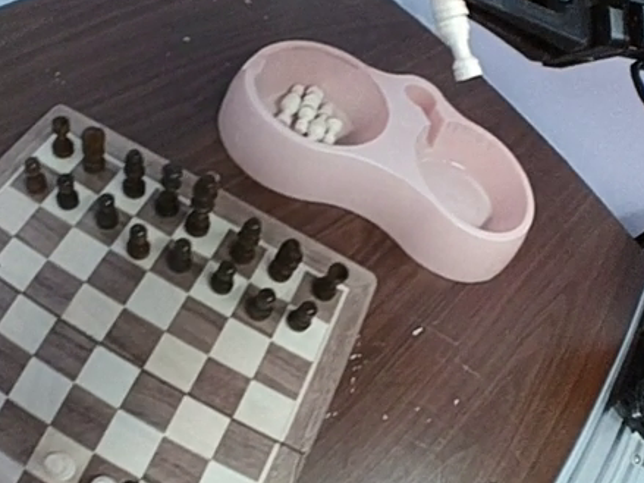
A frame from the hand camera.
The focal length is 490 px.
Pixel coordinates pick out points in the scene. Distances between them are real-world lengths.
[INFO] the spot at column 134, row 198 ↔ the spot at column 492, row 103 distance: 46.0 centimetres
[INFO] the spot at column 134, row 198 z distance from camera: 32.9 centimetres
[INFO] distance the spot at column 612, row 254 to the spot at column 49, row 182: 59.2 centimetres
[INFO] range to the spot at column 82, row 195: 31.6 centimetres
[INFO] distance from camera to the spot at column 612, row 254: 53.3 centimetres
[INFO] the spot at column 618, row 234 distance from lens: 55.9 centimetres
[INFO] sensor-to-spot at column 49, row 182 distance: 31.1 centimetres
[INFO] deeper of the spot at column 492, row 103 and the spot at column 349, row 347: The spot at column 492, row 103
